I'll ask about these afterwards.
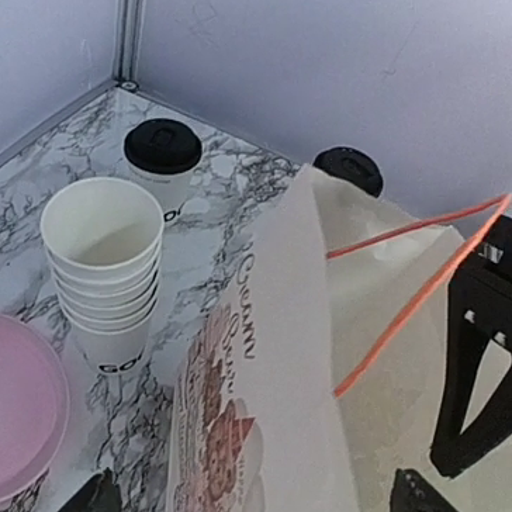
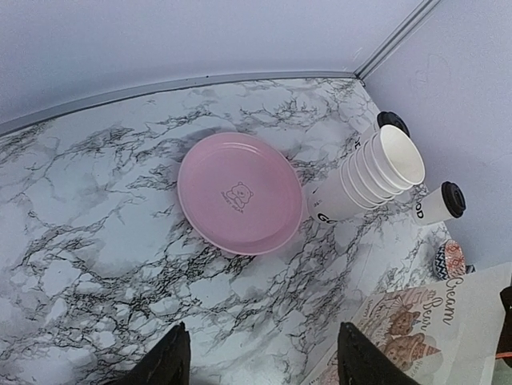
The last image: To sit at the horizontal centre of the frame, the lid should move left.
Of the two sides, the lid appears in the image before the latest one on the left.
